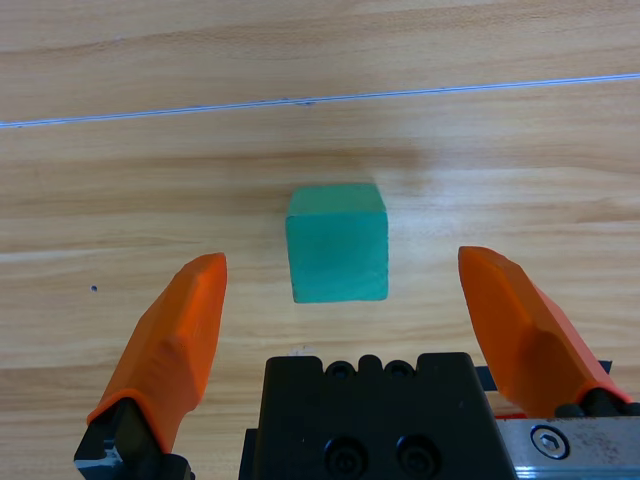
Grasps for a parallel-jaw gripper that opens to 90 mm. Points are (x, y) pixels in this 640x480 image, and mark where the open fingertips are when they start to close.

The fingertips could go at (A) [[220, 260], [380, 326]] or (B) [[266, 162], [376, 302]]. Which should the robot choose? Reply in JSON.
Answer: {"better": "B", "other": "slips"}

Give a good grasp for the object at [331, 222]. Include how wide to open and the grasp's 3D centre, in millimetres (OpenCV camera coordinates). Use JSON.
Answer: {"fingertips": [[271, 235], [405, 228]], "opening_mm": 63, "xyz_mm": [9, -5, 187]}

